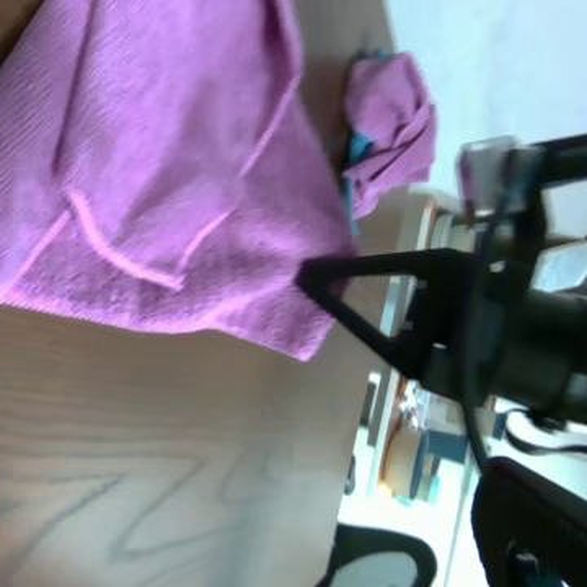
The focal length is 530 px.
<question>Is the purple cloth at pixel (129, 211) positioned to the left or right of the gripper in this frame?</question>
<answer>left</answer>
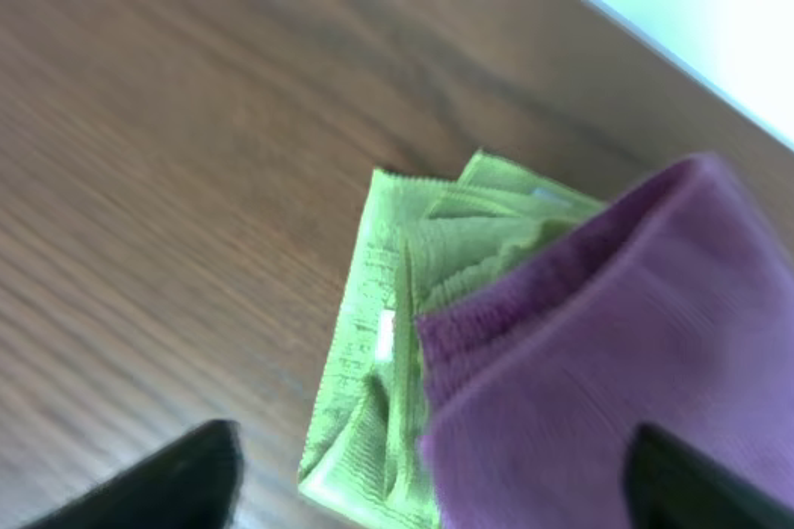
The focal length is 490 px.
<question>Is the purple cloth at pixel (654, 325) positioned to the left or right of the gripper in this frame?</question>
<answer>right</answer>
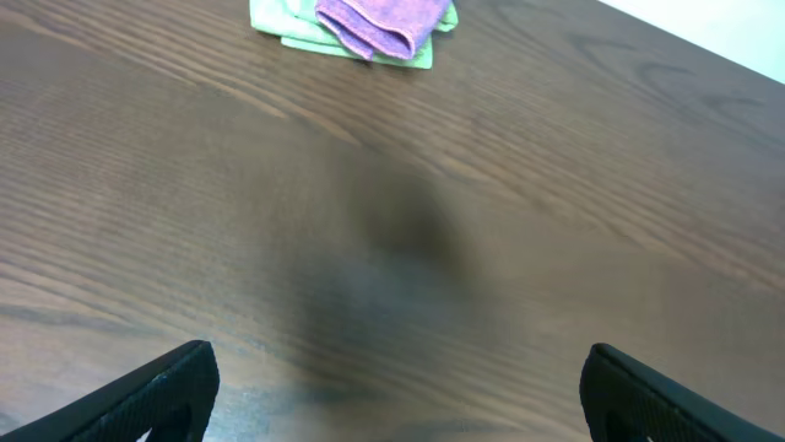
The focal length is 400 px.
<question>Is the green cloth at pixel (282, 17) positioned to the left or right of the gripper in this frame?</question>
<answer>left</answer>
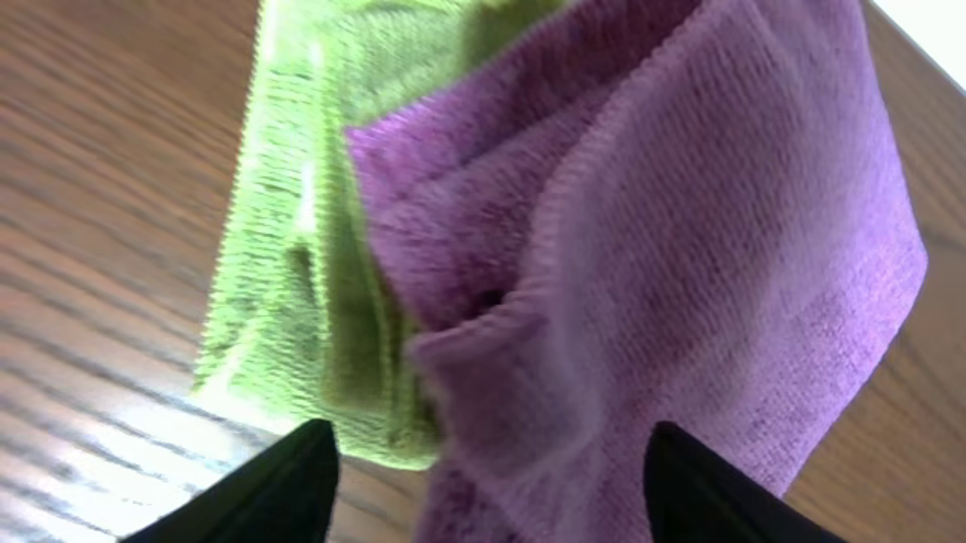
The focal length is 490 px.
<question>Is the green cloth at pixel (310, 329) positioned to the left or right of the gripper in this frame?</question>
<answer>left</answer>
